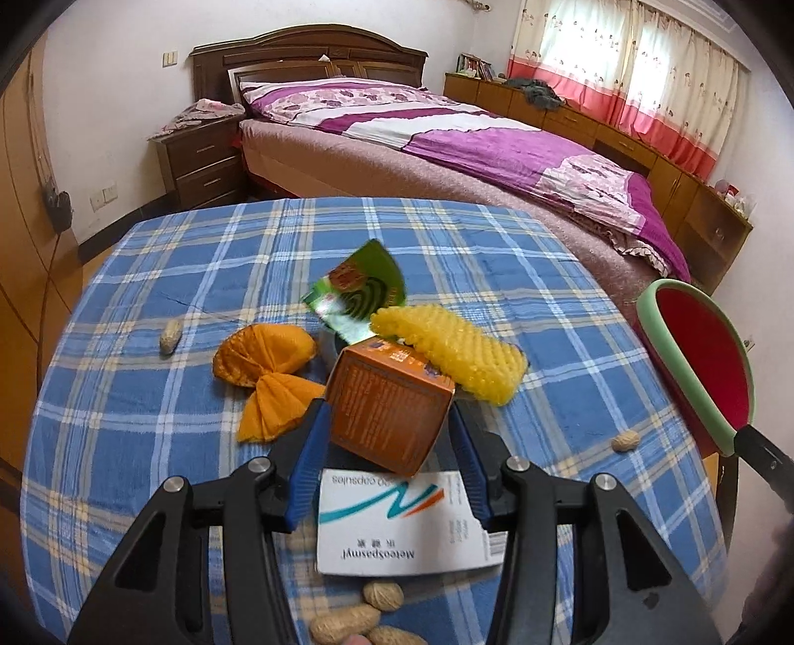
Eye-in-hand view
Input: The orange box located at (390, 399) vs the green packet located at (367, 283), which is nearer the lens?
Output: the orange box
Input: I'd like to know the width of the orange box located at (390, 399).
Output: about 50mm
